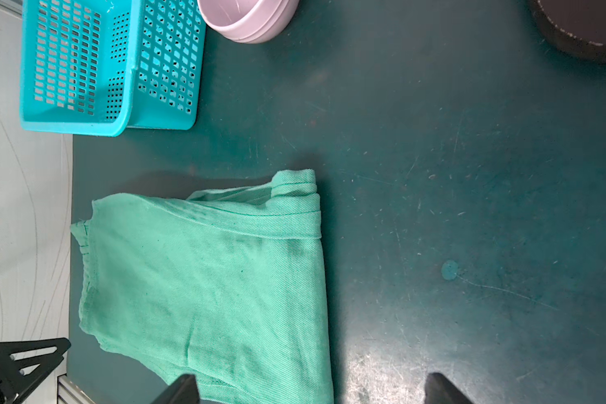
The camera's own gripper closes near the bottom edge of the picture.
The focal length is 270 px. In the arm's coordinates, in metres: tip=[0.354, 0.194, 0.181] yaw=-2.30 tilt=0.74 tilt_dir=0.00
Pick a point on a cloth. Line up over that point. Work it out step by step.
Cloth: pixel (204, 292)
Going straight down, the gripper lands at: (401, 312)
Error right in the picture ≈ -0.236 m
Error up in the picture ≈ 0.002 m
Picture right, in the arm's axes = (cos(yaw), sin(yaw)) = (cos(-2.30), sin(-2.30)) = (-0.666, -0.746)
Picture up, in the arm's axes = (-sin(yaw), cos(yaw)) = (0.746, -0.666)
Move = error right × picture right + error up × picture up = -0.236 × (-0.666, -0.746) + 0.002 × (0.746, -0.666) = (0.159, 0.175) m
New position = tip + move = (0.354, 0.194) + (0.159, 0.175) = (0.513, 0.369) m
Length of the move = √(0.159² + 0.175²) = 0.236 m
Lined up to begin with (within 0.02 m)? 0.236 ≥ 0.02, so no
